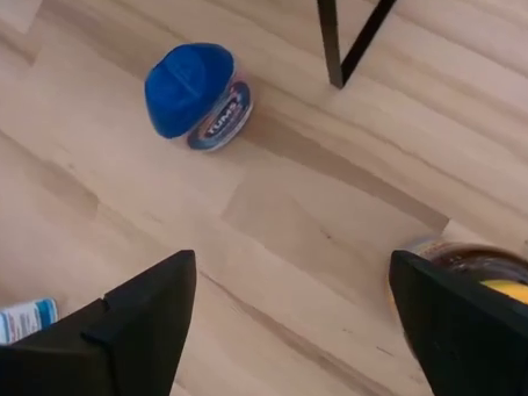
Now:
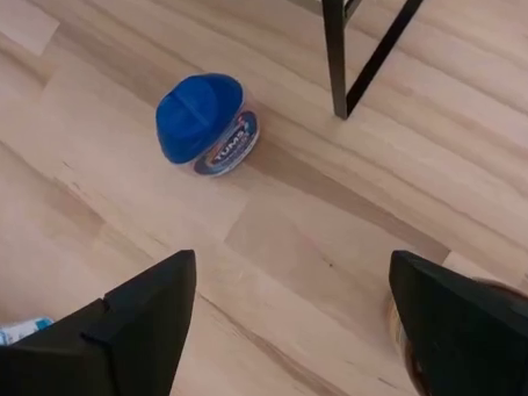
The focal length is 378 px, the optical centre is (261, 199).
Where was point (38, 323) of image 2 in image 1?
[39, 304]
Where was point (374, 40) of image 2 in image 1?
[369, 3]
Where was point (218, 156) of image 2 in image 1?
[211, 129]
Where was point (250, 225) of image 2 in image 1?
[246, 200]
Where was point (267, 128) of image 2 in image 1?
[260, 99]
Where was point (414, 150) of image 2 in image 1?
[412, 118]
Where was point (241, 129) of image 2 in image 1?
[234, 101]
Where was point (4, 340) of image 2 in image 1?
[5, 321]
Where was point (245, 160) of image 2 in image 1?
[239, 134]
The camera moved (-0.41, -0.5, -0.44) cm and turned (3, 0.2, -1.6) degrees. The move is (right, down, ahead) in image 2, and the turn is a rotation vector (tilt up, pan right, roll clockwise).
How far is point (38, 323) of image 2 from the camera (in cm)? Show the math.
Same point in image 1: (39, 304)
Lens distortion: small
With the camera's turn undone = (39, 304) rotated by (-3, -0.2, 1.6) degrees = (31, 319)
Parallax in x = 31 - 38 = -7 px, too small to triangulate
Depth by eye ~ 33.0 cm
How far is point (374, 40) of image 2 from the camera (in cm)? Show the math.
Same point in image 1: (369, 3)
Lens distortion: small
With the camera's turn undone = (369, 3) rotated by (-3, -0.2, 1.6) degrees = (370, 31)
Parallax in y = 31 - 40 = -9 px, too small to triangulate
Depth by eye ~ 30.9 cm
